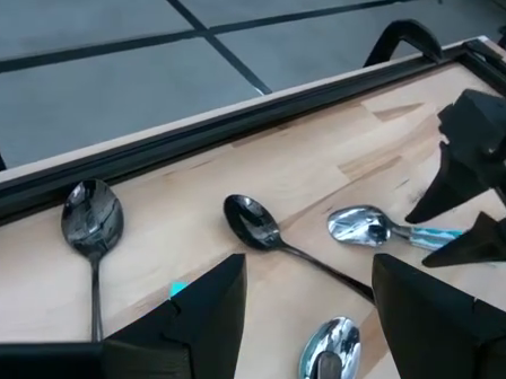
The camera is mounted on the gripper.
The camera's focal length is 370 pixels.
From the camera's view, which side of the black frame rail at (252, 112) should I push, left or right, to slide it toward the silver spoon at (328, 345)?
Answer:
left
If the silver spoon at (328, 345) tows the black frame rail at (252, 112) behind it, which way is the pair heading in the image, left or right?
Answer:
right
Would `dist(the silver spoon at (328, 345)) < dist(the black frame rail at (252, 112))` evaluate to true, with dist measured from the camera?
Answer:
yes
